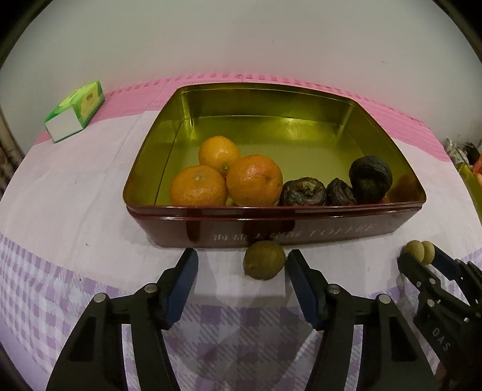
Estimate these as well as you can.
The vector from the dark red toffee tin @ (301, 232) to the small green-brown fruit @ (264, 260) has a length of 2.9 cm.
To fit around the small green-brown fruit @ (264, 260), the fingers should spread 2.5 cm.
